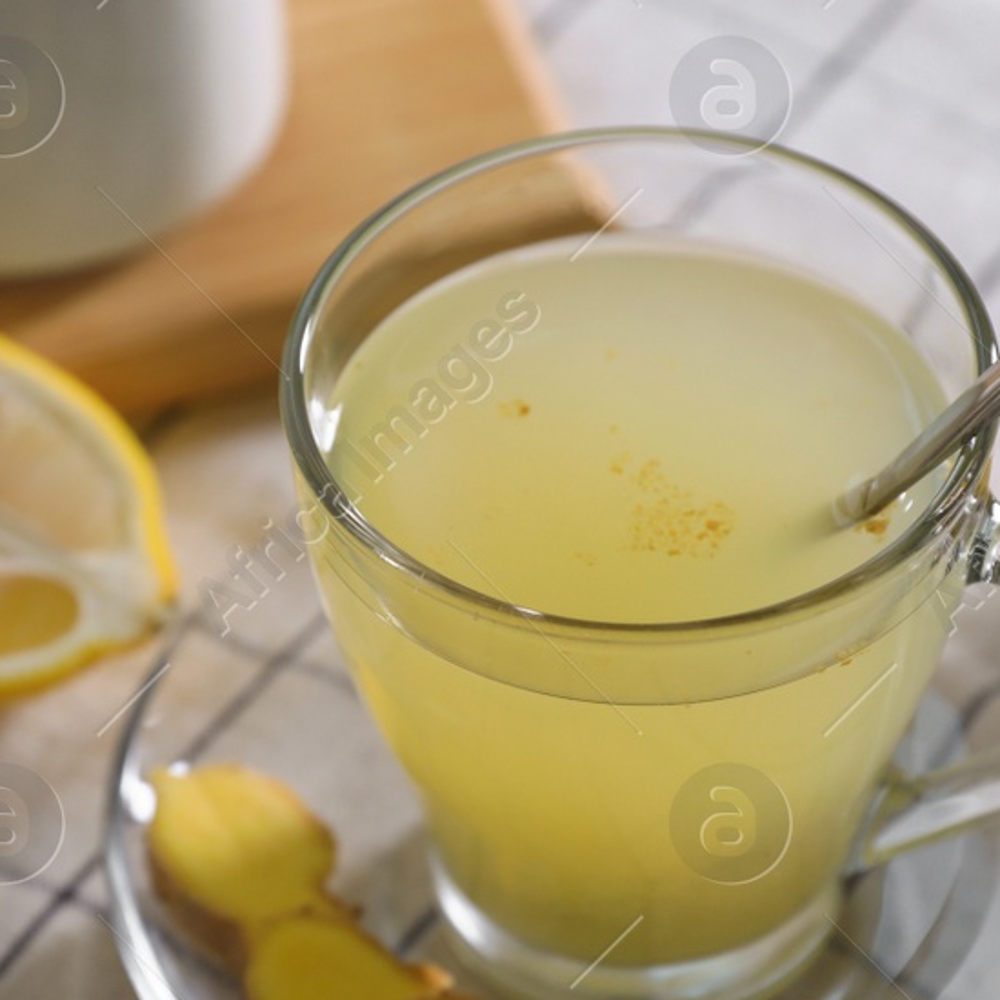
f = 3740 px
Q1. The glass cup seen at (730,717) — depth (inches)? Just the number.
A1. 17.7

